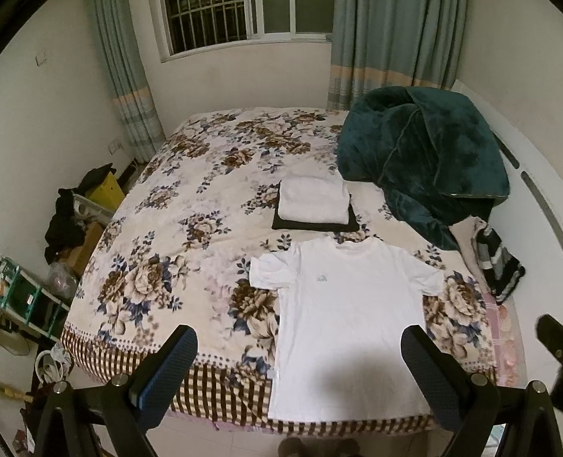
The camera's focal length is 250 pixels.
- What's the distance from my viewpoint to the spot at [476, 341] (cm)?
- 55.9cm.
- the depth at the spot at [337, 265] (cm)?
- 79.4cm.
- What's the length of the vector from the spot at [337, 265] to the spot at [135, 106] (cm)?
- Just about 210.3cm.
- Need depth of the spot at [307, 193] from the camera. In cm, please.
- The depth is 87.9cm.
